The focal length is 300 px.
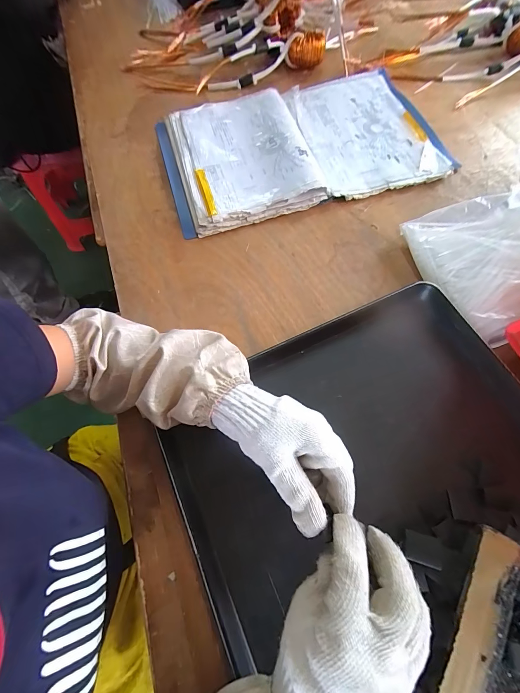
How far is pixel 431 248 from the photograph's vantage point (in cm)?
41.4

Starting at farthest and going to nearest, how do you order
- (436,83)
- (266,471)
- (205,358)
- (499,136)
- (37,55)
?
(37,55) > (436,83) > (499,136) > (205,358) > (266,471)

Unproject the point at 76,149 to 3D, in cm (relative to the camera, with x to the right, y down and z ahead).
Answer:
(-62.1, -66.8, 101.2)

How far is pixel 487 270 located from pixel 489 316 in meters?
0.062

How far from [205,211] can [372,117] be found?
38.1 cm

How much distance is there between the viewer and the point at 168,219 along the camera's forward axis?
19.37 inches

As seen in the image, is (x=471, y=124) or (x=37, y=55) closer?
(x=471, y=124)

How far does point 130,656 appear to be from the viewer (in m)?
0.366

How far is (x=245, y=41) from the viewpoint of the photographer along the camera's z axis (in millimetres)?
617

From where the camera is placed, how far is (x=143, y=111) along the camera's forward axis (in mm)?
619

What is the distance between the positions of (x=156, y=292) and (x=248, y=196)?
0.215 m

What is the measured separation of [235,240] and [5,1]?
31.27 inches

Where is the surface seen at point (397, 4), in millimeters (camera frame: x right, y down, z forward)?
(313, -779, 679)

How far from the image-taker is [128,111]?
628 millimetres

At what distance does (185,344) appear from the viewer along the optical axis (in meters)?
0.316

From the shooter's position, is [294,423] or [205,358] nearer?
[294,423]

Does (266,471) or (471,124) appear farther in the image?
(471,124)

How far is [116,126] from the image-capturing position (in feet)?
1.919

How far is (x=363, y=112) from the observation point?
0.570m

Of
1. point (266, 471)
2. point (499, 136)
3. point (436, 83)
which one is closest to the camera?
point (266, 471)

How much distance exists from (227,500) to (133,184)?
533 millimetres

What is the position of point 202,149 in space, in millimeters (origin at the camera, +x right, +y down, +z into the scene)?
(-101, -343, 521)

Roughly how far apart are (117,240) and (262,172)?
10.31 inches
